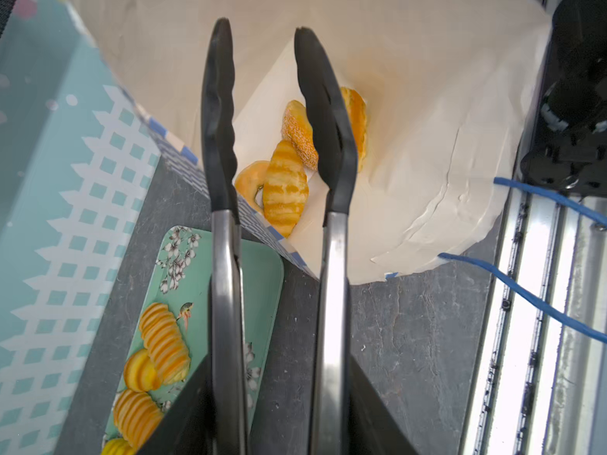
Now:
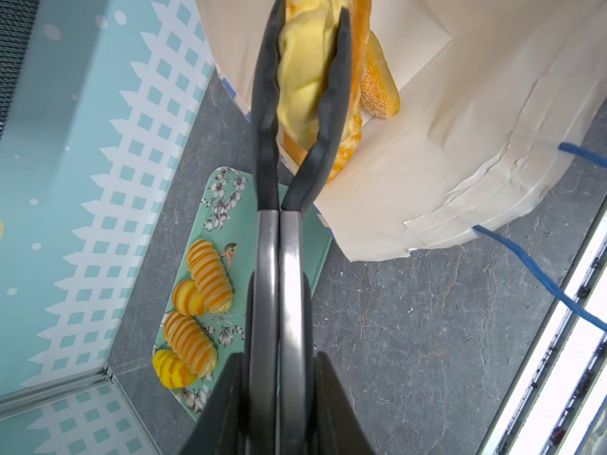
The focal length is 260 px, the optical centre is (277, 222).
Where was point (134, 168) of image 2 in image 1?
[86, 237]
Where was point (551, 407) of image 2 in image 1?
[506, 431]
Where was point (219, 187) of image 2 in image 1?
[174, 247]
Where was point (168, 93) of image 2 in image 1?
[122, 163]
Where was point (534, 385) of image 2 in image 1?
[487, 409]
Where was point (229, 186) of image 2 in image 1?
[183, 244]
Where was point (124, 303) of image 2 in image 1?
[73, 389]
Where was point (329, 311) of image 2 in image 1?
[287, 362]
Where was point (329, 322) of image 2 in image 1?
[289, 374]
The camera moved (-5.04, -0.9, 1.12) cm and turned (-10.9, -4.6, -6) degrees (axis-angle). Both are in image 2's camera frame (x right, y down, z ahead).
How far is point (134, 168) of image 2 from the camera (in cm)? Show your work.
In image 1: (86, 237)
Lens distortion: small
With the camera's turn undone = (86, 237) rotated by (10.9, 4.6, 6) degrees = (116, 170)
Disparity in x = 116 - 134 = -18 px
Pixels from centre = 116 - 277 = -161 px
Depth = (focal length * move right - pixels from centre * move ahead) / disparity = (260 * (-5.04) - (-161) * 1.12) / (-18) = (-1310.4 - (-180.32)) / (-18) = -1130.08 / (-18) = 62.8 cm
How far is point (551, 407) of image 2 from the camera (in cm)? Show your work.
In image 1: (506, 431)
Lens distortion: small, but non-square pixels can throw off triangulation
Depth ≈ 27.5 cm
